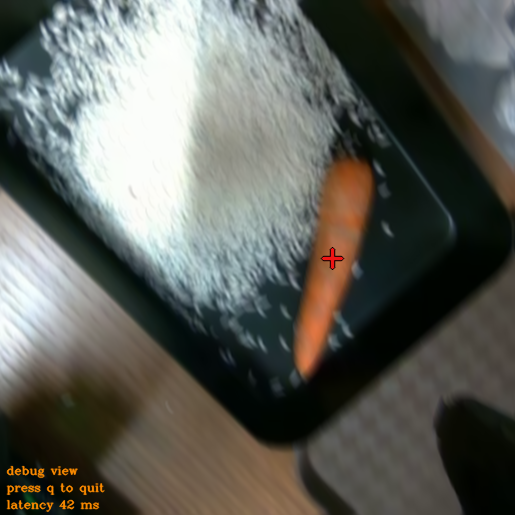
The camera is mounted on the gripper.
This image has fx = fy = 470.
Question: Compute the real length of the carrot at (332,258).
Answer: Approx. 0.124 m

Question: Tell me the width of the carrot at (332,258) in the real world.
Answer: Approx. 0.025 m

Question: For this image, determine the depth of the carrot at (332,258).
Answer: Approx. 0.259 m

